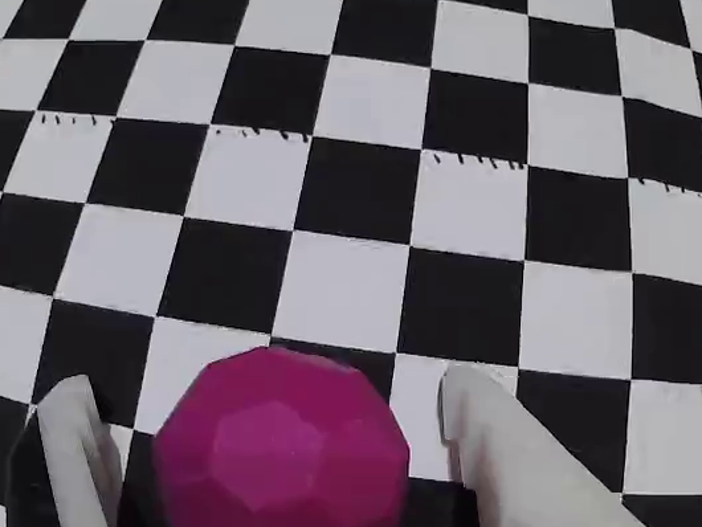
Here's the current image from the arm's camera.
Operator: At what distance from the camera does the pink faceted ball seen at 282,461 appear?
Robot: about 7.8 centimetres
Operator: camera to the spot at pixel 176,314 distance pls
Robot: about 11.8 centimetres
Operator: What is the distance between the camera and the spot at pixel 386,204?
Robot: about 12.7 centimetres
